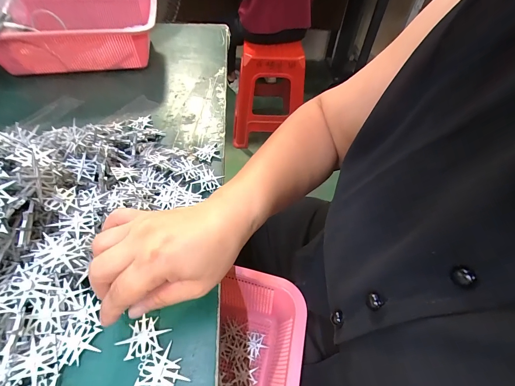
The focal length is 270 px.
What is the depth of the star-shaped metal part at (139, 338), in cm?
22.2
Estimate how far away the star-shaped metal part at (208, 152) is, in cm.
37.6
